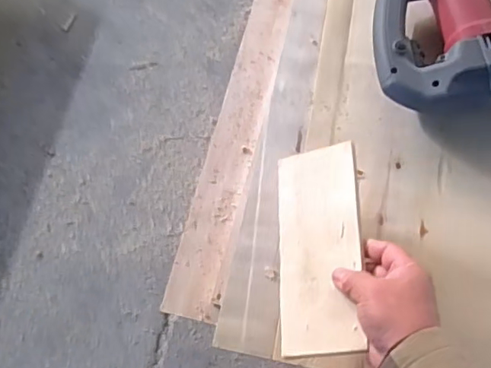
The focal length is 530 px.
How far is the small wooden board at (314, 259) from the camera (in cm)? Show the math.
Opposite edges: (313, 150), (324, 357)
Physical span ≈ 21.5 cm
Apparent span = √((324 - 313)² + (357 - 150)²) = 207 px
Depth = focal length · physical span / apparent span = 530 · 21.5 / 207 = 55.0 cm
